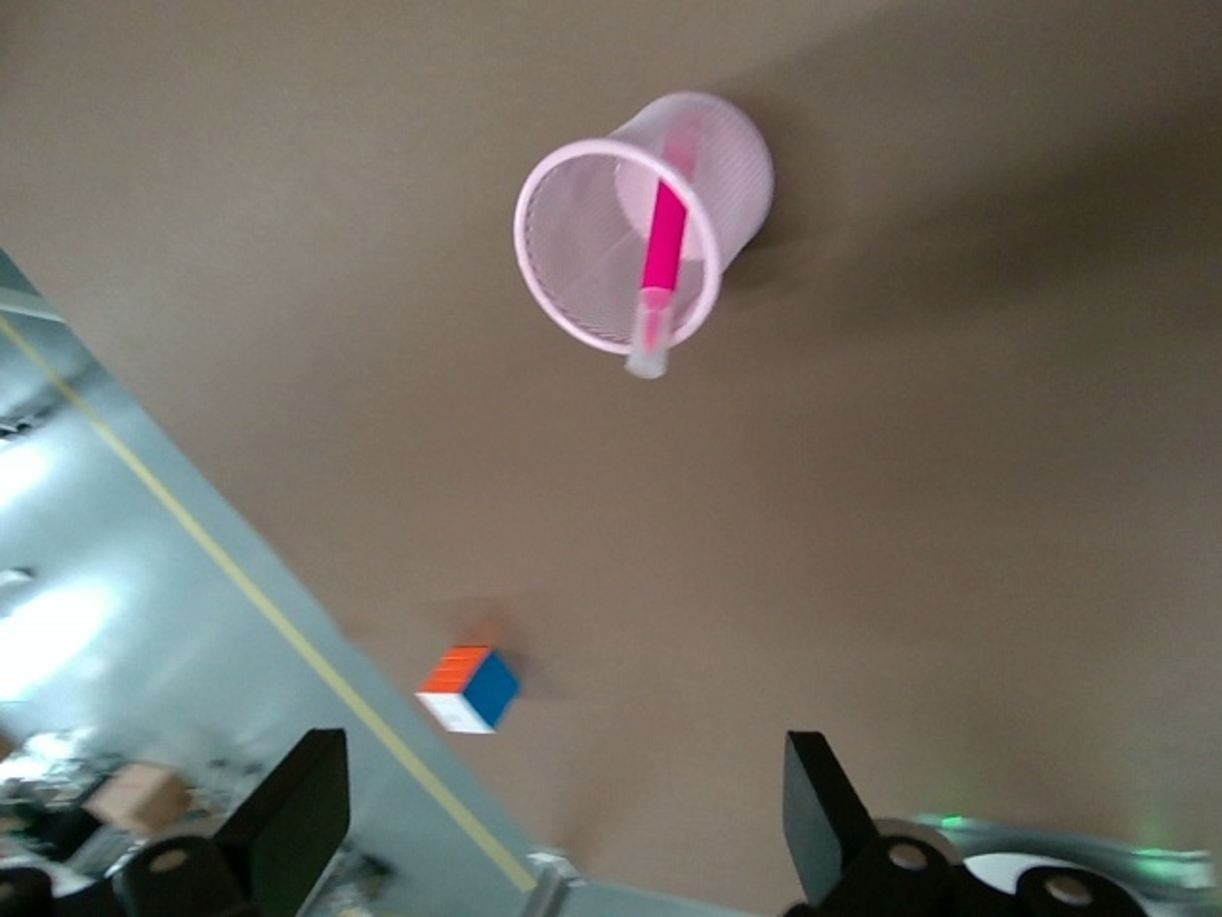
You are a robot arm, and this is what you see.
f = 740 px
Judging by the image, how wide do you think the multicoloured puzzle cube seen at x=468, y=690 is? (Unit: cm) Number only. 8.7
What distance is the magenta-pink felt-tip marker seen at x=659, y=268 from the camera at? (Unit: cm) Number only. 28.3
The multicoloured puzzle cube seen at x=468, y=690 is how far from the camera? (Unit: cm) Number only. 70.7
